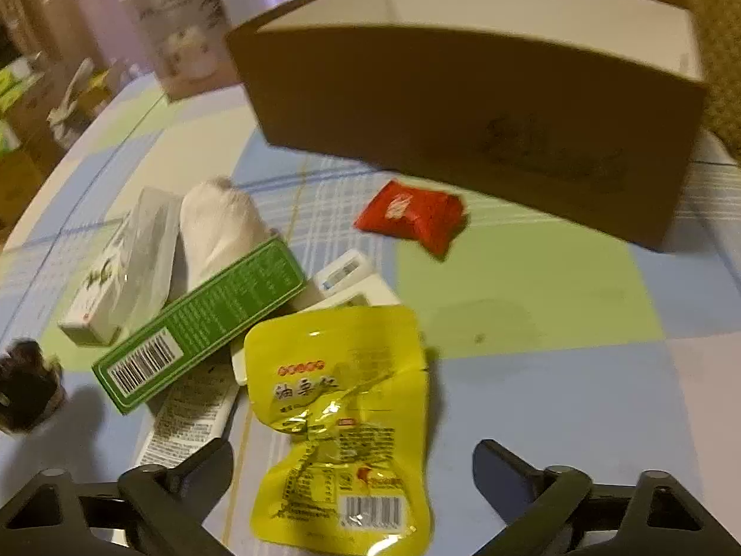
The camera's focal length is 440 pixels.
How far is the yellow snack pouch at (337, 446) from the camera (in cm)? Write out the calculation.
True span: about 10.5 cm
Edges: (335, 309), (340, 554)
Span in the image = sqrt((340 - 335)^2 + (554 - 309)^2) = 245 px
Distance from the camera = focal length * true span / span in the image = 440 * 10.5 / 245 = 18.9 cm
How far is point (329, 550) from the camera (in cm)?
17.3
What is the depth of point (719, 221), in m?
0.226
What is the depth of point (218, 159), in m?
0.388
